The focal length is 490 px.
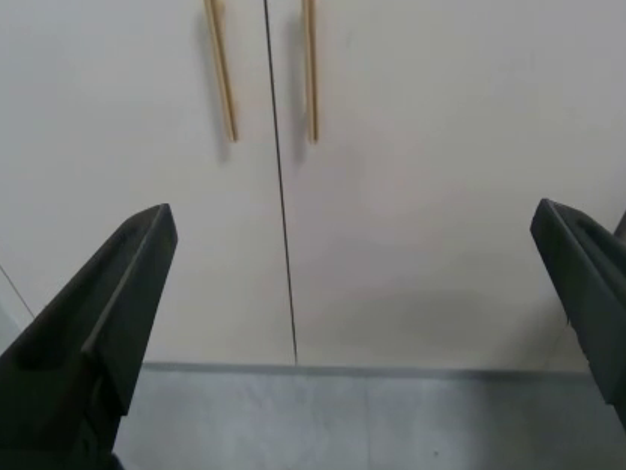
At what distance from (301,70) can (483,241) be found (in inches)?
12.03

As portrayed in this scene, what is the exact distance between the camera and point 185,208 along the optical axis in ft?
1.87

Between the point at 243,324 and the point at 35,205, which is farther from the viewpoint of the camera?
the point at 243,324

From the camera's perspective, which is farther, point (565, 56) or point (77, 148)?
point (77, 148)

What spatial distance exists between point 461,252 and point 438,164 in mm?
139

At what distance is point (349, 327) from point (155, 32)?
46.1 centimetres

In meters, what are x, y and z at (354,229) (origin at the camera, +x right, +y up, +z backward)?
(0.049, 0.006, -0.586)

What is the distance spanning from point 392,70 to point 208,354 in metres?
0.52

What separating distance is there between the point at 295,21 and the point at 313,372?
621mm

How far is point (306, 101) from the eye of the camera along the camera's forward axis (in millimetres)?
453

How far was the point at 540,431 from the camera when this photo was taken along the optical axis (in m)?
0.80

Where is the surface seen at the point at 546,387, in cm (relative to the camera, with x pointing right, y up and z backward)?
(41.2, -26.9, -85.2)

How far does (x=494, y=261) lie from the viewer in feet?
2.02

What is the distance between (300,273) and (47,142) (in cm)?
32.3

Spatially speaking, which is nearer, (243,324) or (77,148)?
(77,148)

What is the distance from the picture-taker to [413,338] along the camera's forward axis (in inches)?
28.63

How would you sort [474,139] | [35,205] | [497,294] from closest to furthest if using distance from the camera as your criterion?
[474,139]
[35,205]
[497,294]

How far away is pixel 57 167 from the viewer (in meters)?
0.53

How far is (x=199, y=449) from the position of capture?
782 millimetres

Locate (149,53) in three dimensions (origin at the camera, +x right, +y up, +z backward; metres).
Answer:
(-0.147, 0.163, -0.445)

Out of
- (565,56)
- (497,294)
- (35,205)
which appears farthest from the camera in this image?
(497,294)

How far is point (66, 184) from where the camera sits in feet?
1.80

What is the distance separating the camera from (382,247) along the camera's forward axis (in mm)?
606
